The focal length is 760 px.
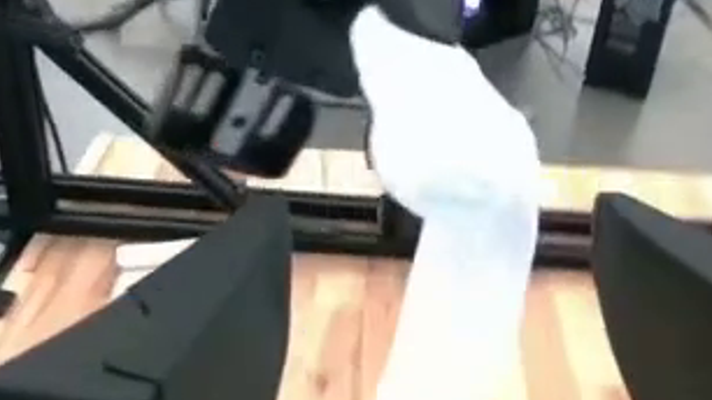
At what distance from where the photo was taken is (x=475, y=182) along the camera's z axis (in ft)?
0.533

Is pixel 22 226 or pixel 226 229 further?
pixel 22 226

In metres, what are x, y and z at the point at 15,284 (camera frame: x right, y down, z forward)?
(-0.296, 0.072, 0.673)

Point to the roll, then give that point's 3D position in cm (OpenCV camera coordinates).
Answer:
[433,126], at (1.7, -1.6, 16.6)

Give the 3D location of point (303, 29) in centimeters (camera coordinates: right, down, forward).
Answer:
(-1.6, -5.3, 22.7)

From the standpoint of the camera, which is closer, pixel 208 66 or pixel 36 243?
pixel 208 66

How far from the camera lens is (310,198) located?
0.771 metres

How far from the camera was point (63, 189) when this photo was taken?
0.757 metres

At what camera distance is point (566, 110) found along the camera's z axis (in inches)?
96.14

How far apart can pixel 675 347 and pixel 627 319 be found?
0.037 feet

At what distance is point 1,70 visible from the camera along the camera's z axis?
631 millimetres

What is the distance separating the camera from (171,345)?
66mm

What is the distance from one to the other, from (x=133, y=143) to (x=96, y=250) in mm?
184

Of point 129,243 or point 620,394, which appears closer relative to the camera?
point 620,394

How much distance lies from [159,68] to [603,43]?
1.495 meters

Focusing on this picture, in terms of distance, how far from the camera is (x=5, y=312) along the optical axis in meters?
0.648

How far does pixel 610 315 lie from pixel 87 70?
0.608m

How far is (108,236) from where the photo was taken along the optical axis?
2.392ft
